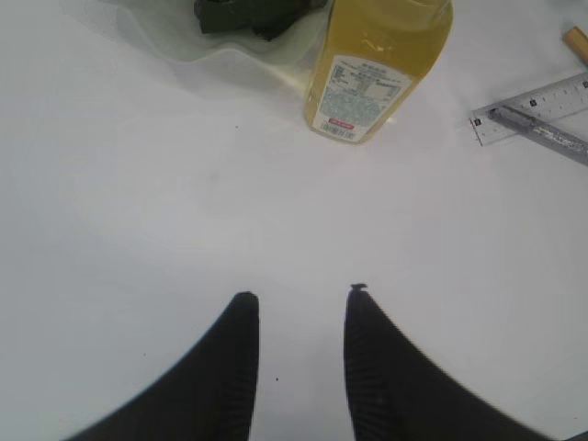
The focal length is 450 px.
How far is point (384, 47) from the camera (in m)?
0.219
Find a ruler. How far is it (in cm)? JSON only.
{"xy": [560, 100], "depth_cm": 37.4}
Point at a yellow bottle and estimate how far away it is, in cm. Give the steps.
Pixel: (384, 43)
Edge pixels: (323, 49), (422, 78)
Size in pixels = √((422 - 323)² + (78 - 49)²) = 103 px
Actual size ≈ 5.3 cm
Depth = focal length · actual size / size in pixels = 450 · 5.3 / 103 = 23.2 cm
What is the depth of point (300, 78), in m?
0.353
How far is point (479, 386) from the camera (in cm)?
33.4
